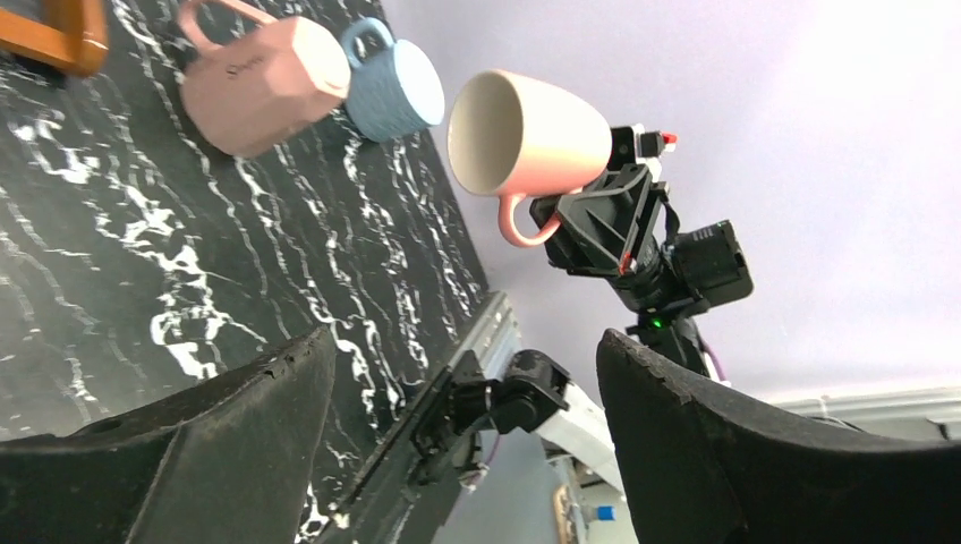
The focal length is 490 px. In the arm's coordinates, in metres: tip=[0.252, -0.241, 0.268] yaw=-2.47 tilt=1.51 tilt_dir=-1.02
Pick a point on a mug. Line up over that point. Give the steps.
Mug: pixel (265, 82)
Spot straight below the gripper: (21, 432)
Error right in the image ≈ 0.011 m
Error up in the image ≈ 0.240 m
Image right, in the arm's axes = (cos(yaw), sin(yaw)) = (cos(-2.47), sin(-2.47)) = (-0.783, -0.622)
Image up, in the arm's axes = (-sin(yaw), cos(yaw)) = (0.622, -0.783)
Move = error right × image right + error up × image up = 0.011 × (-0.783, -0.622) + 0.240 × (0.622, -0.783) = (0.141, -0.195) m
New position = tip + move = (0.252, -0.241) + (0.141, -0.195) = (0.393, -0.436) m
Distance to move = √(0.141² + (-0.195)²) = 0.241 m
Lined up before moving (within 0.02 m)? 0.241 ≥ 0.02, so no
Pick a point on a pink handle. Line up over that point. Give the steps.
Pink handle: pixel (192, 27)
Spot straight below the gripper: (21, 432)
Error right in the image ≈ -0.026 m (measured in the arm's xy plane; from this camera angle, the point appears right of the landing spot)
Error up in the image ≈ 0.299 m
Image right, in the arm's axes = (cos(yaw), sin(yaw)) = (cos(-2.47), sin(-2.47)) = (-0.783, -0.622)
Image up, in the arm's axes = (-sin(yaw), cos(yaw)) = (0.622, -0.783)
Move = error right × image right + error up × image up = -0.026 × (-0.783, -0.622) + 0.299 × (0.622, -0.783) = (0.206, -0.218) m
New position = tip + move = (0.252, -0.241) + (0.206, -0.218) = (0.458, -0.459) m
Distance to move = √(0.206² + (-0.218)²) = 0.300 m
Lined up before moving (within 0.02 m)? 0.300 ≥ 0.02, so no
